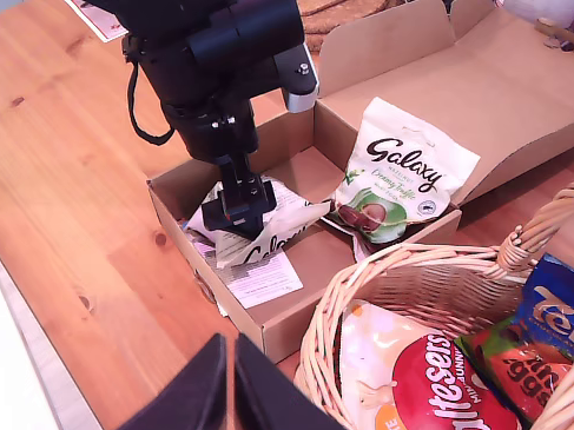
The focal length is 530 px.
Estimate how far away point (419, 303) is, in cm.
40.4
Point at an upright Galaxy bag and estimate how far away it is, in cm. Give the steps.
Location: (398, 178)
Edge pixels: (353, 151), (443, 211)
Span in the image = √((443 - 353)² + (211 - 151)²) = 108 px
True span ≈ 10.2 cm
Distance from the camera = focal length · true span / span in the image = 530 · 10.2 / 108 = 50.1 cm
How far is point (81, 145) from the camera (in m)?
0.658
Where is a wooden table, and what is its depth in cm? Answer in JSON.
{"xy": [26, 143], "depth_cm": 67.3}
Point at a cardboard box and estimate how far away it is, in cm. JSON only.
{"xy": [275, 328], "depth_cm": 40.0}
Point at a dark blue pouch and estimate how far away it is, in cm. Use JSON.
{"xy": [558, 322], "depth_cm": 32.0}
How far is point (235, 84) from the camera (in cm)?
37.3
